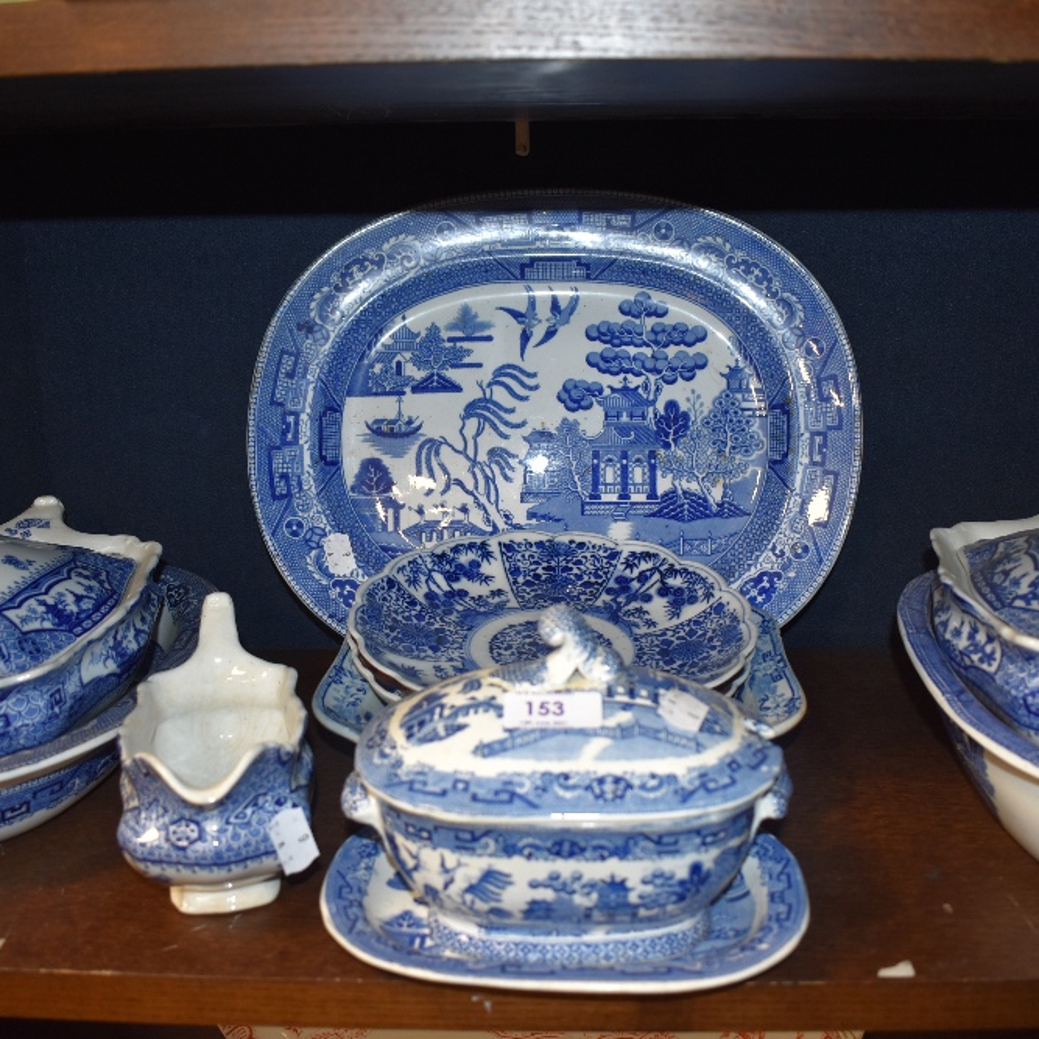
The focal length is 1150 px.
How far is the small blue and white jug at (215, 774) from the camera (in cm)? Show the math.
Endpoints: (209, 593), (223, 913)
True size ≈ 22.8 cm
Size in pixels = √((223 − 209)² + (913 − 593)²) = 320 px
Depth = focal length × true size ÷ size in pixels = 1150 × 22.8 ÷ 320 = 81.9 cm
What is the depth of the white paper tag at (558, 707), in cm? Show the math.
Endpoints: (502, 710), (602, 709)
True size ≈ 6.2 cm
Size in pixels = √((602 − 502)² + (710 − 709)²) = 100 px
Depth = focal length × true size ÷ size in pixels = 1150 × 6.2 ÷ 100 = 71.3 cm
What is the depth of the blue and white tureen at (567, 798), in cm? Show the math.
Endpoints: (443, 682), (691, 930)
True size ≈ 21.8 cm
Size in pixels = √((691 − 443)² + (930 − 682)²) = 351 px
Depth = focal length × true size ÷ size in pixels = 1150 × 21.8 ÷ 351 = 71.4 cm
